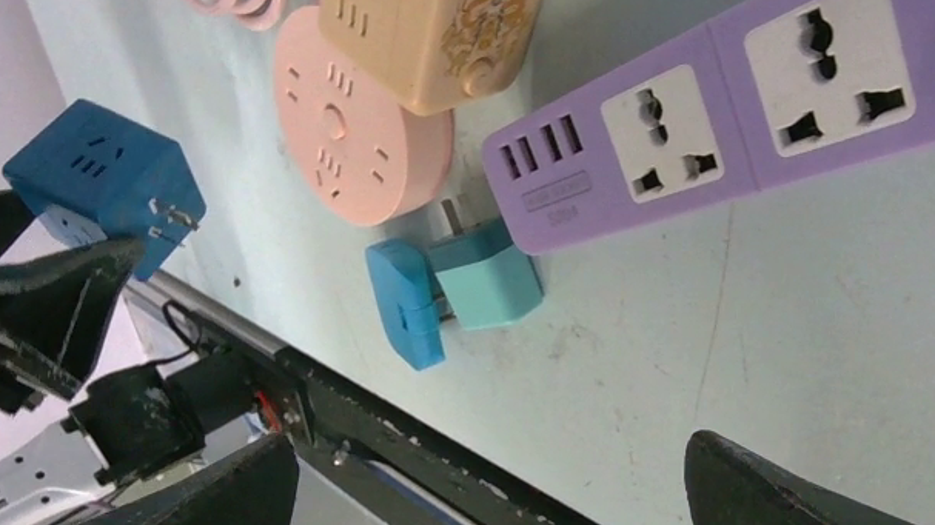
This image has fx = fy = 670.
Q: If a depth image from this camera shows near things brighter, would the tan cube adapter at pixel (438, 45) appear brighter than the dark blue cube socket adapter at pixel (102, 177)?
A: Yes
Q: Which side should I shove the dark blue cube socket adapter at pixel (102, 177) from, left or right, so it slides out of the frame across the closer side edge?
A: Right
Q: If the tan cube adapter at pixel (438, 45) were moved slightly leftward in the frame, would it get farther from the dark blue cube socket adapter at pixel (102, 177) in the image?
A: No
